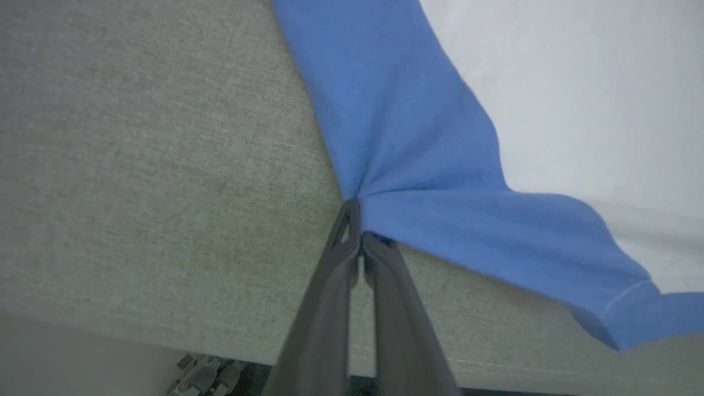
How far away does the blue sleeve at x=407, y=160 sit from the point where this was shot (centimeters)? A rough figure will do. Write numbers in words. thirteen centimetres
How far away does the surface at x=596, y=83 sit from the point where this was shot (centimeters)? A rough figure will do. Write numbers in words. sixteen centimetres
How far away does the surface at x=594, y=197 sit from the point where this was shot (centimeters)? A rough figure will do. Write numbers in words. fifteen centimetres
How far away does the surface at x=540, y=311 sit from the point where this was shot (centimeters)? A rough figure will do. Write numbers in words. sixteen centimetres
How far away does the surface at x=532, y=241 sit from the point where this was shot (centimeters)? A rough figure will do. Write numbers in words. fourteen centimetres
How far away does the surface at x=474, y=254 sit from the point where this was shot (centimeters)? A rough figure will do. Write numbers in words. fourteen centimetres
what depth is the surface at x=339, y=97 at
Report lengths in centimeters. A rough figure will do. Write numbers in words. thirteen centimetres
